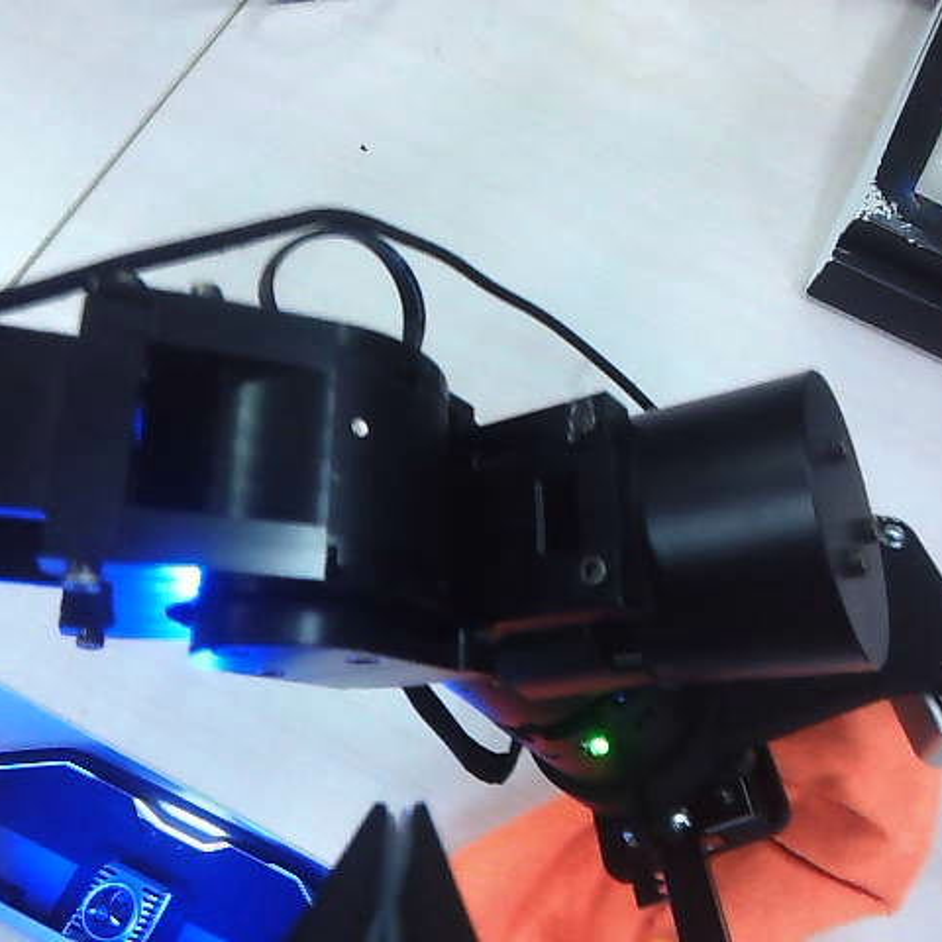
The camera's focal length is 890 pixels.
Relative to the orange rag at (846, 862), which way, right or left in the camera view, is the gripper's sideways misalignment?
Left.
An instruction says 'move ___ from the orange rag at (846, 862) to reach the green light at (597, 746)' in the camera's view. Which word would make it wrong, right or left?
Right.
